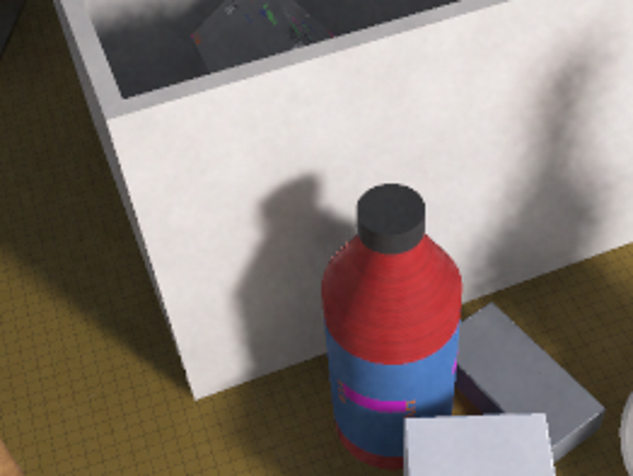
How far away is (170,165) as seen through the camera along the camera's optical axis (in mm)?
435

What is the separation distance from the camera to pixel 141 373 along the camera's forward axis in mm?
587

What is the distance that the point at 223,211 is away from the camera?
46.8 centimetres

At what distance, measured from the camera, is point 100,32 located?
671 millimetres

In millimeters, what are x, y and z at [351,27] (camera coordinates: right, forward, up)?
(27, 747, 159)

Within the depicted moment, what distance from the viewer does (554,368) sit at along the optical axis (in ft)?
1.777

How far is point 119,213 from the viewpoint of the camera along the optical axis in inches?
26.51

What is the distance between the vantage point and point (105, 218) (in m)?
0.671

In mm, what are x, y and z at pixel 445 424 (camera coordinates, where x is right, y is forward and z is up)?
(62, 466, -90)

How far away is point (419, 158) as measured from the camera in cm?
49.3

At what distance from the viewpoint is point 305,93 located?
0.434 meters

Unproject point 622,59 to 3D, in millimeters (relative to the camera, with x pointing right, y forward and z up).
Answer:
(155, 496, 91)
